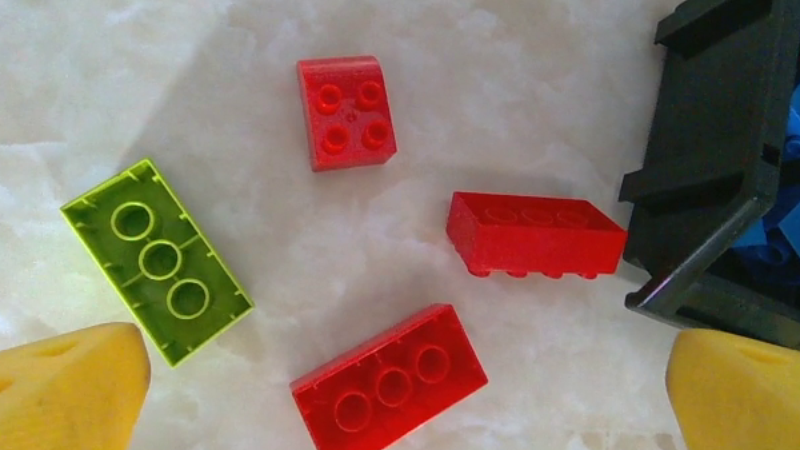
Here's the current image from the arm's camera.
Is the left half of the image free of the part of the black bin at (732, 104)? yes
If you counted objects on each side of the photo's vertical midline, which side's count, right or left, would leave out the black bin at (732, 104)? left
